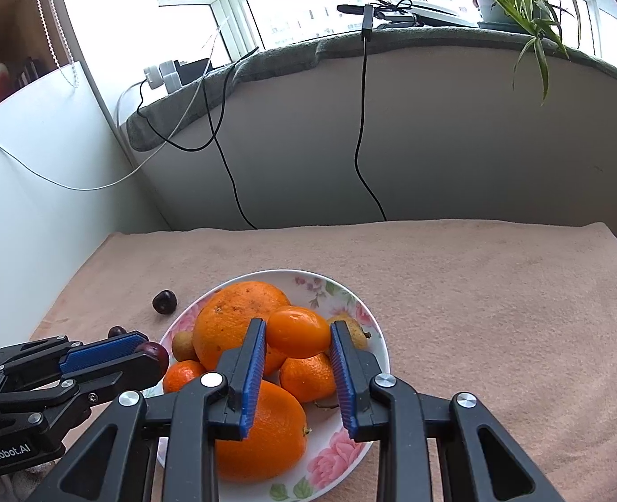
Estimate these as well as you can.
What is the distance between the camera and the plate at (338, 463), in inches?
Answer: 4.4 in.
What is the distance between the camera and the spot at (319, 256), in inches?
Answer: 10.6 in.
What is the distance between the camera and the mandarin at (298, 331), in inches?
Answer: 4.4 in.
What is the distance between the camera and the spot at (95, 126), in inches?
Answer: 16.0 in.
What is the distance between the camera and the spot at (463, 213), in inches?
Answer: 15.1 in.
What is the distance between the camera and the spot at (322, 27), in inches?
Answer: 33.4 in.
